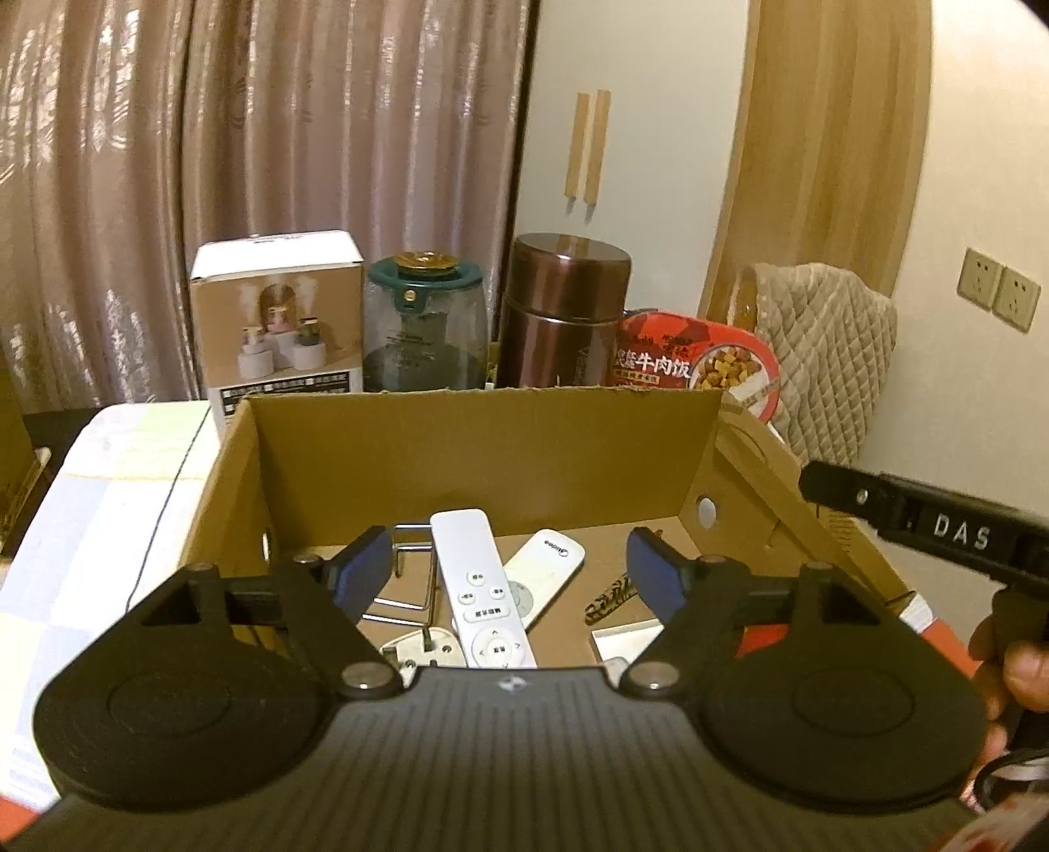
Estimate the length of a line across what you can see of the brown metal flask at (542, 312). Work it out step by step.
True size ≈ 10.6 cm
Opposite edges: (502, 305), (618, 325)
Size in pixels = sqrt((618 - 502)^2 + (325 - 305)^2) = 118 px
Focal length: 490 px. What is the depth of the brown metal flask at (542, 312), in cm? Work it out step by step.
Depth = focal length * true size / size in pixels = 490 * 10.6 / 118 = 44.0 cm
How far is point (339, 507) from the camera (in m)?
0.318
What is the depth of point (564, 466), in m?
0.343
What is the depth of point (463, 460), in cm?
32.0
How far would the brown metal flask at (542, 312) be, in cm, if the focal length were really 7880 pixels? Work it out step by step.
Depth = focal length * true size / size in pixels = 7880 * 10.6 / 118 = 707.9 cm
